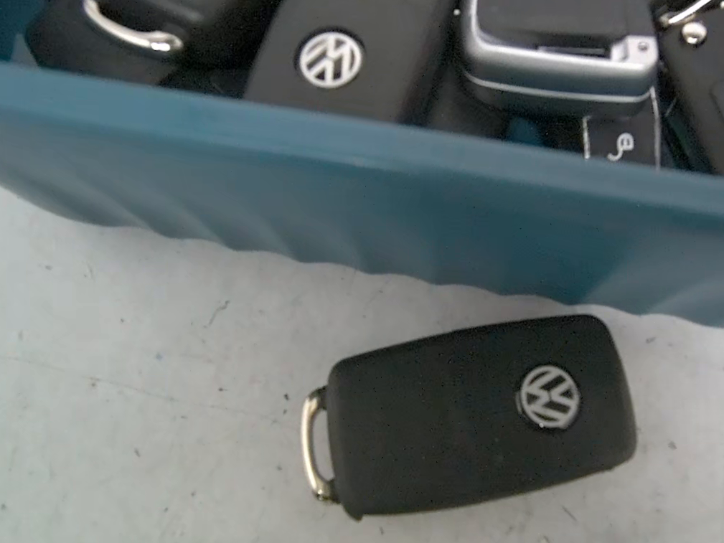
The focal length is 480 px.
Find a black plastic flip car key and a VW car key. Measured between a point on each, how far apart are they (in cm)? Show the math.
Black plastic flip car key: at (351, 52), depth ≈ 8.8 cm
VW car key: at (557, 29), depth ≈ 9.1 cm
Gap in the image plane ≈ 3.9 cm
Depth gap = 9.1 - 8.8 = 0.3 cm
Straight-line distance = sqrt(gap in the image plane^2 + depth gap^2) = sqrt(3.9^2 + 0.3^2) = 3.9 cm
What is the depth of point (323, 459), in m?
0.101
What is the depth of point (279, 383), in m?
0.105
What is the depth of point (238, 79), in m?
0.099
